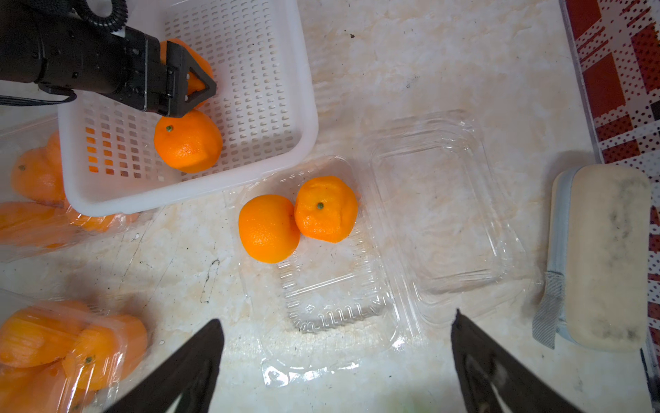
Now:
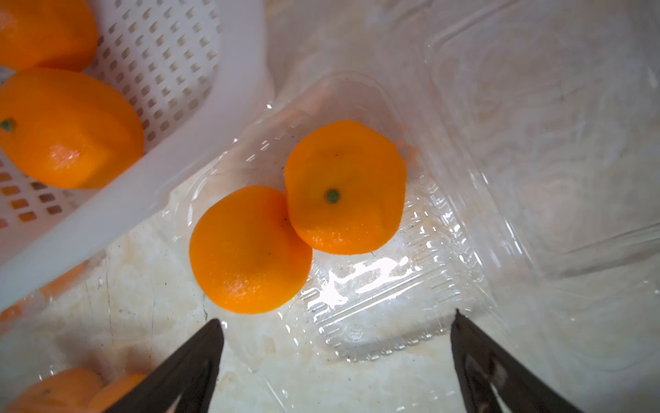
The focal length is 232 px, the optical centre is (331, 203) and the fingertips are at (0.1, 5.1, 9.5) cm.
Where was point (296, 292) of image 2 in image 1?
[285, 255]
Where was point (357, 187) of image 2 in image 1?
[332, 205]
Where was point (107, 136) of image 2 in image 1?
[209, 148]
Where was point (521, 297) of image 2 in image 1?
[410, 302]
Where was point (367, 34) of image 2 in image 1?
[353, 143]
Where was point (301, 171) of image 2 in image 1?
[308, 191]
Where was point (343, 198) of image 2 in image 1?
[324, 208]
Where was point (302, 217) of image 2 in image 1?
[302, 212]
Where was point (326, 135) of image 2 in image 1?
[324, 178]
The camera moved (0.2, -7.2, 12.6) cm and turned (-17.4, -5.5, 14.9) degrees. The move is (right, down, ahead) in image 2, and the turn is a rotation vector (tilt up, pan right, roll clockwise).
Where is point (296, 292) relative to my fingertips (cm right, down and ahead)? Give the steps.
Match in image 1: (285, 255)
Lens distortion: small
With the camera's turn undone = (285, 255) rotated by (17.4, 5.5, -14.9) degrees = (314, 191)
Parallax in y = 191 - 292 = -101 px
Pixels from centre = 191 - 203 = -12 px
Depth = (focal length · move down - pixels from centre · move ahead) / parallax = (232 · (-7.2) - (-12) · 12.6) / (-101) = (-1670.4 - (-151.2)) / (-101) = -1519.2 / (-101) = 15.0 cm
Right of the camera ≈ -2.3 cm
Down from the camera ≈ 5.4 cm
Offset = (right, down, depth) - fingertips = (-2.3, 5.4, 15.0) - (0.1, 5.1, 9.5) = (-2.4, 0.3, 5.5) cm
Between the fingers? no
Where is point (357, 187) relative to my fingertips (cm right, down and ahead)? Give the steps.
Match in image 1: (332, 205)
Lens distortion: small
With the camera's turn undone = (332, 205) rotated by (17.4, 5.5, -14.9) degrees = (346, 130)
Parallax in y = 130 - 187 = -57 px
Pixels from centre = 130 - 203 = -73 px
Depth = (focal length · move down - pixels from centre · move ahead) / parallax = (232 · (-7.2) - (-73) · 12.6) / (-57) = (-1670.4 - (-919.8)) / (-57) = -750.6 / (-57) = 13.2 cm
Right of the camera = (x - centre x) · depth / focal length = (357 - 331) · 13.2 / 232 = 1.5 cm
Down from the camera = (y - centre y) · depth / focal length = (187 - 203) · 13.2 / 232 = -0.9 cm
Offset = (right, down, depth) - fingertips = (1.5, -0.9, 13.2) - (0.1, 5.1, 9.5) = (1.4, -6.0, 3.7) cm
Between the fingers? no
